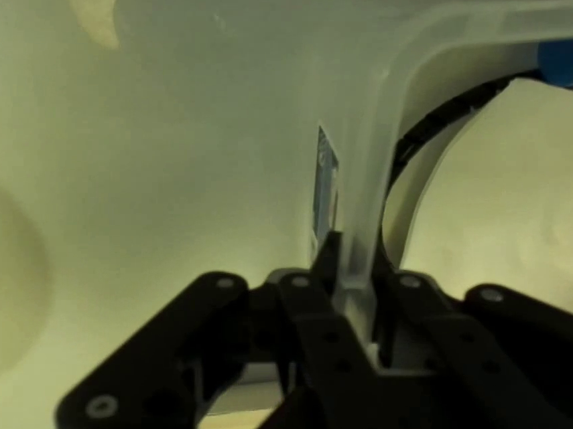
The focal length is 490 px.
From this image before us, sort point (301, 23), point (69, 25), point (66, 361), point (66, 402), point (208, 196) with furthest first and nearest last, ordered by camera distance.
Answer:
point (66, 361)
point (208, 196)
point (301, 23)
point (69, 25)
point (66, 402)

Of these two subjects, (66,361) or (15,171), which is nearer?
(15,171)

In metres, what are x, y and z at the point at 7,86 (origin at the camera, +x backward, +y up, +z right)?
(-0.194, 0.053, -0.114)

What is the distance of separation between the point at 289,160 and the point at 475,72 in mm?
92

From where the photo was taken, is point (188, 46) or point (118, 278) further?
point (118, 278)

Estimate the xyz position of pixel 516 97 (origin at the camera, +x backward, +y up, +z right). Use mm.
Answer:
(-229, 53, 103)

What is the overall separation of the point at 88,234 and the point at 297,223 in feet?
0.34

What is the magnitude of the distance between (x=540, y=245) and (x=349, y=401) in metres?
0.24

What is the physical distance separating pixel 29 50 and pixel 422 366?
18.4cm

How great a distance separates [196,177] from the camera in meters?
0.23

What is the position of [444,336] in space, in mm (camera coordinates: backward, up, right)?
(-99, -24, 31)

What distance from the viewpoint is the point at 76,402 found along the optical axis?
8.3cm

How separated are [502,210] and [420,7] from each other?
11.1 centimetres

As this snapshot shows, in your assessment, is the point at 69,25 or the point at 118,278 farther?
the point at 118,278

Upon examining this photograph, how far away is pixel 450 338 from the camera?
0.325ft

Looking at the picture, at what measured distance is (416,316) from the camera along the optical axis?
11.2 centimetres

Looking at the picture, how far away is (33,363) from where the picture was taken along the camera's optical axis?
0.26m

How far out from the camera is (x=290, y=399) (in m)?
0.09

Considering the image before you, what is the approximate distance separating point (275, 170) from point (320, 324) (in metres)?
0.14

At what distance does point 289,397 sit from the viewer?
9.1 cm

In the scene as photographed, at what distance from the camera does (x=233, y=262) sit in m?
0.25

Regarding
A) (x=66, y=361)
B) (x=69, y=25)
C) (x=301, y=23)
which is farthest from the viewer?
(x=66, y=361)

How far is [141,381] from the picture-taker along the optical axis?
0.09m
